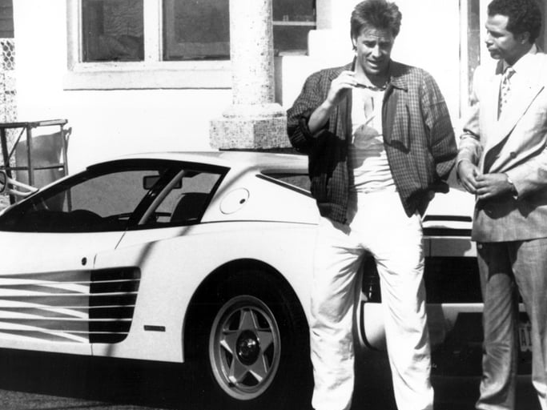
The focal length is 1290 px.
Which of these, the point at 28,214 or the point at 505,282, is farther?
the point at 28,214

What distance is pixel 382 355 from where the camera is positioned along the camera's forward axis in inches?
224

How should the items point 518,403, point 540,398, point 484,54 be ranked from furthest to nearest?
1. point 484,54
2. point 518,403
3. point 540,398

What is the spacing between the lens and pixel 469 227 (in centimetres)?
659

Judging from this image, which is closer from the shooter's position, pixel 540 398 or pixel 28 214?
pixel 540 398

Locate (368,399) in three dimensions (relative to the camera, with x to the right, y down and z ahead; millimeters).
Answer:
(481, 990, 6595)

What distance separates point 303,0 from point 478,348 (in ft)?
22.5

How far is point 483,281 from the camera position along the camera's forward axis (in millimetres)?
5585

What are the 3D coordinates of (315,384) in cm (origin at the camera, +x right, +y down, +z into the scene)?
(18, 78, 560)

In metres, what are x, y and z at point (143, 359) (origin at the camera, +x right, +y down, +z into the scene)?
(-0.64, 0.76, 6.33)

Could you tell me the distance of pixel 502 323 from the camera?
5.52 meters

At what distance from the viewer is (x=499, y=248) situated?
5.54 m

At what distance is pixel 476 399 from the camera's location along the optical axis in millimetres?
6672

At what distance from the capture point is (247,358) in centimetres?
600

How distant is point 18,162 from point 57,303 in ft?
22.0

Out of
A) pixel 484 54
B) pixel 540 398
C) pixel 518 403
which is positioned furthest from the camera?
pixel 484 54

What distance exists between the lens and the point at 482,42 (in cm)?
1078

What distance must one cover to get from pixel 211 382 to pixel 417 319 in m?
1.23

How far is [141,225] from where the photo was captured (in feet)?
21.5

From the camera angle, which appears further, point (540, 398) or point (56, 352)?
point (56, 352)

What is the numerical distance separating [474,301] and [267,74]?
612cm

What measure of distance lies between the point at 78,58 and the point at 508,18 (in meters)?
8.31

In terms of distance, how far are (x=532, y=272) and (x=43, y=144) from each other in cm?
834
